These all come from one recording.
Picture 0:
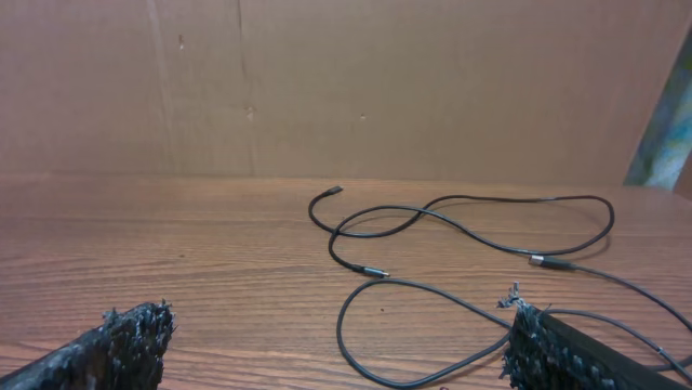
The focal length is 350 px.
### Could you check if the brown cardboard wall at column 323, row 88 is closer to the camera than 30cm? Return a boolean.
False

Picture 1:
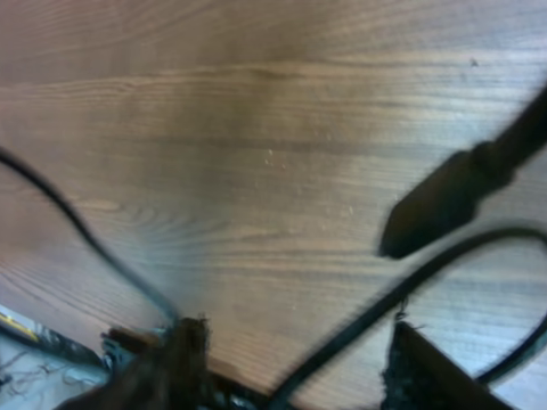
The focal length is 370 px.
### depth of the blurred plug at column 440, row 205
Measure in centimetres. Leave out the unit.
28.5

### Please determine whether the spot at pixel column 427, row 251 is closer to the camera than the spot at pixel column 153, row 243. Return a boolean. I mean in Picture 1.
True

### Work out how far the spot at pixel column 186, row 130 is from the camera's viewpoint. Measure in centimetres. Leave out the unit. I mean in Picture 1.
41.9

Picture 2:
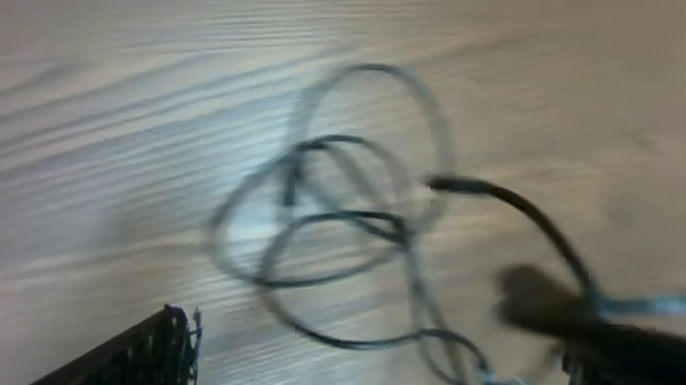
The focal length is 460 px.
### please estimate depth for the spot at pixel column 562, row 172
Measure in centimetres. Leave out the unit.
40.6

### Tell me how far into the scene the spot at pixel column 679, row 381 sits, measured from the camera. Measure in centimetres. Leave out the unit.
6.2

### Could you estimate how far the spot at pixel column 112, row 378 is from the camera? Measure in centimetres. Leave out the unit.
7.5

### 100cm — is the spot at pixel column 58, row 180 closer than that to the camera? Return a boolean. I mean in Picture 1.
True

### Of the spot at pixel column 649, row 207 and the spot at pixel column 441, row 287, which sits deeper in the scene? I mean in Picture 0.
spot at pixel column 649, row 207

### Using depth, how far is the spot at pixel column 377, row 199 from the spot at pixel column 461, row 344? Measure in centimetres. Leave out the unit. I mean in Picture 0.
28.8

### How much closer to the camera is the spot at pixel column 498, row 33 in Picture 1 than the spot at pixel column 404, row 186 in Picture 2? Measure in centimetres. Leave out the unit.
12.0

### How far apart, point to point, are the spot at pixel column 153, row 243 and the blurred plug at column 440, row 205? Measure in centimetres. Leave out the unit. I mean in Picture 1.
35.7

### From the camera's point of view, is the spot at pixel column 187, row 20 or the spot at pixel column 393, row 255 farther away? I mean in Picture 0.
spot at pixel column 187, row 20

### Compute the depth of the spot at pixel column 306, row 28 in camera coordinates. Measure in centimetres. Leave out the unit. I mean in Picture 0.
54.1

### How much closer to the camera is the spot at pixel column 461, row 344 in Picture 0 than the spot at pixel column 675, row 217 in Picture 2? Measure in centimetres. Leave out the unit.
13.3

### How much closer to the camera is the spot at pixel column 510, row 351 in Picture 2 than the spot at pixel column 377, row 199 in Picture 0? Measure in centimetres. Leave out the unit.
18.7

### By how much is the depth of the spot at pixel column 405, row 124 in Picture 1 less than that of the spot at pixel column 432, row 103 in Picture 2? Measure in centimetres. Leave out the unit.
8.5

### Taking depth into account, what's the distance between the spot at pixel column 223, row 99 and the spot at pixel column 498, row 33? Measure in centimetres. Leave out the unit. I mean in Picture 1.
24.9

